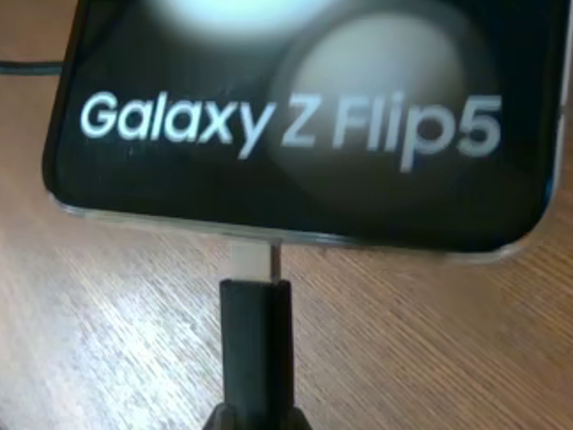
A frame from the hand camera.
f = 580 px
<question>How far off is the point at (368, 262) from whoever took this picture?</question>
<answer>243 millimeters</answer>
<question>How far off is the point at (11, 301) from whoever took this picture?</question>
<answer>400 millimeters</answer>
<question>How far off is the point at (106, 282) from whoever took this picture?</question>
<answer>343 millimeters</answer>
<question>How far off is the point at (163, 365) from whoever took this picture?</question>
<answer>297 millimeters</answer>
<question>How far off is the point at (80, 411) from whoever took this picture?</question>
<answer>327 millimeters</answer>
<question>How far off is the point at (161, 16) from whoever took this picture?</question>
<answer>85 millimeters</answer>
